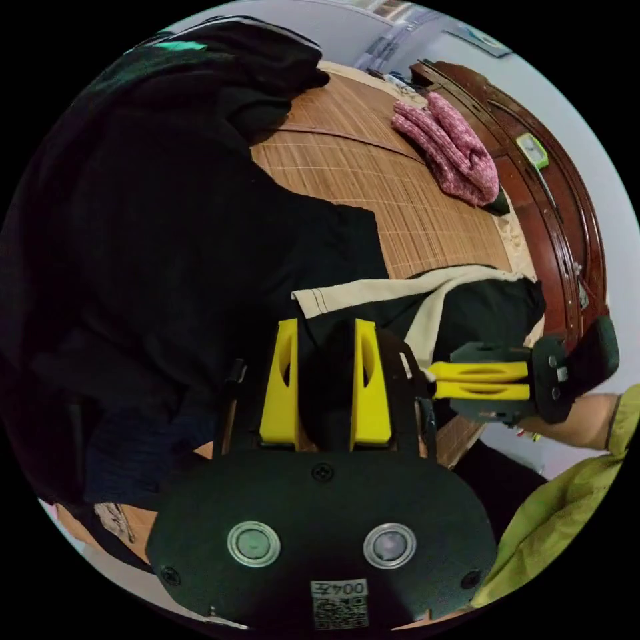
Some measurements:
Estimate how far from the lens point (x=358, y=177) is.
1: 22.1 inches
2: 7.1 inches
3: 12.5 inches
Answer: 3
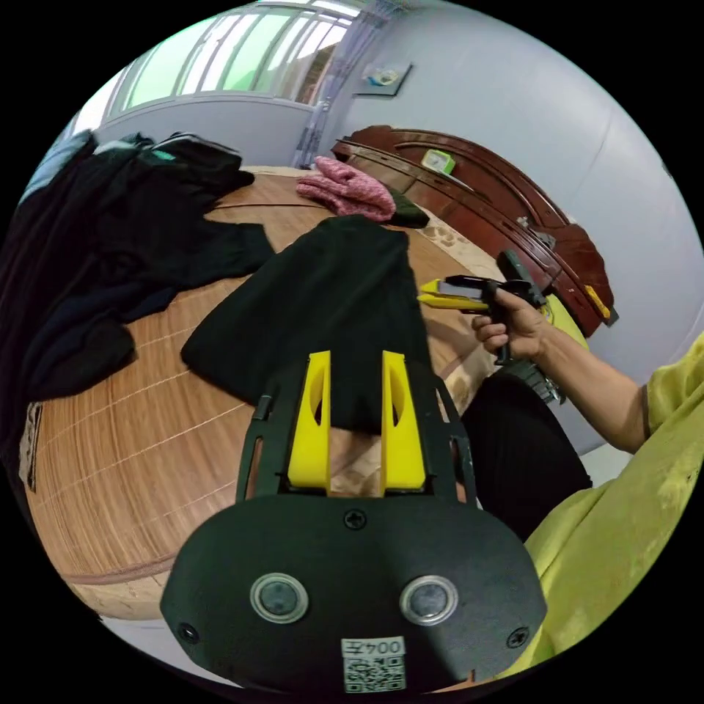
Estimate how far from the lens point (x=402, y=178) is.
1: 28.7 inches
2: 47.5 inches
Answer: 2
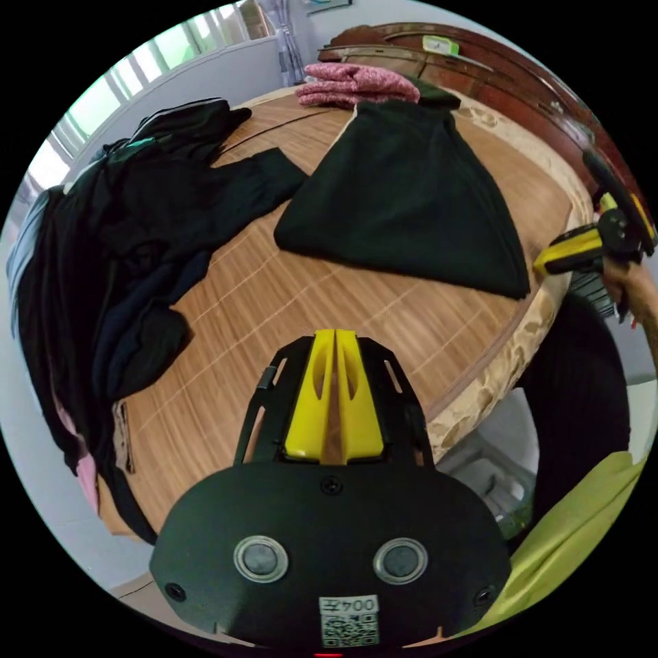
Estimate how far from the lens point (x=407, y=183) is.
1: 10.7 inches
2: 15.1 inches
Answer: 1
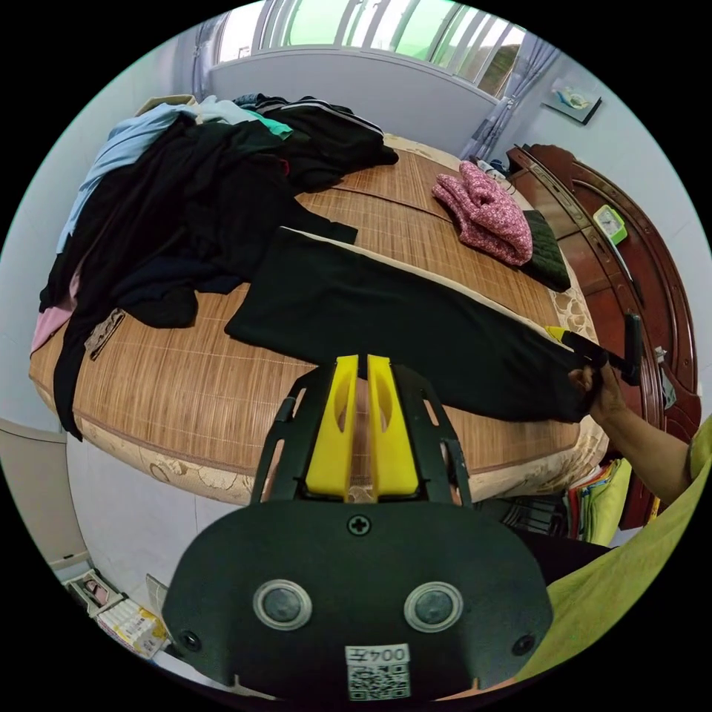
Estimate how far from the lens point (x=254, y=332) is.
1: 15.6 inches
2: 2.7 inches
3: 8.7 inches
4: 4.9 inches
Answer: 1
